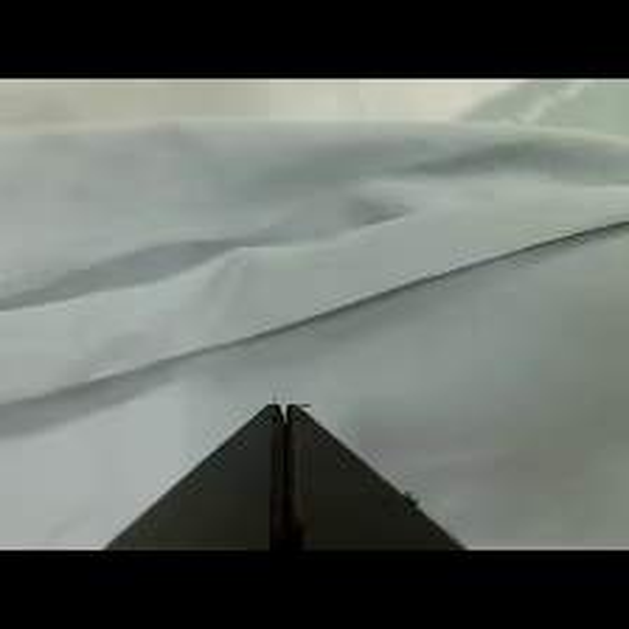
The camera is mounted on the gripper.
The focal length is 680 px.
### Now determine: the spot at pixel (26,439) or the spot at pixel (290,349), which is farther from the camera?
The spot at pixel (290,349).

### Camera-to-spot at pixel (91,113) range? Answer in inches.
9.8 in.

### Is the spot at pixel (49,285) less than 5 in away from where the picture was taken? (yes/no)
No.

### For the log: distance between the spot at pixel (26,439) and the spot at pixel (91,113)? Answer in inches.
4.8 in.

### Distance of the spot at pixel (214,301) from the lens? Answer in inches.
10.9 in.

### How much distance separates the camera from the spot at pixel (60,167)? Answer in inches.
9.6 in.

